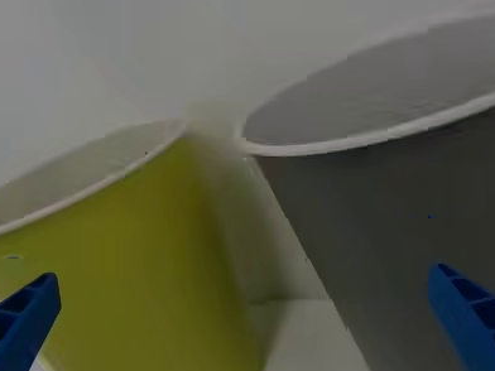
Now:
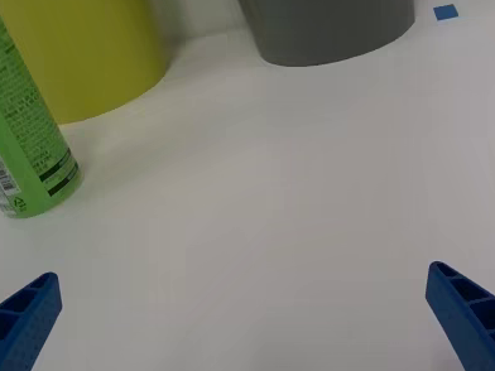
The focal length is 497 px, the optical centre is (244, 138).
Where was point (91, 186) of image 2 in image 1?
out of view
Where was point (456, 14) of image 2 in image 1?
out of view
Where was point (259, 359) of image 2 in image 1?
out of view
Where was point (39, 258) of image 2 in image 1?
out of view
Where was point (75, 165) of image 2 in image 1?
out of view
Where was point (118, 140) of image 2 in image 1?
out of view
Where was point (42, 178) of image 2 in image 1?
out of view
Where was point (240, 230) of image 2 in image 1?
out of view
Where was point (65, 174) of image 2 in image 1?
out of view
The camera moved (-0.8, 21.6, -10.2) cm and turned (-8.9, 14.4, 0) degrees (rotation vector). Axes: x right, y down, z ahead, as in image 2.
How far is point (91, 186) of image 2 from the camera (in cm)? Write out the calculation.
In image 1: out of view, so can't triangulate
Depth ≈ 37.2 cm
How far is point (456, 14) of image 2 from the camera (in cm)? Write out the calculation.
In image 1: out of view, so can't triangulate
Depth ≈ 45.6 cm
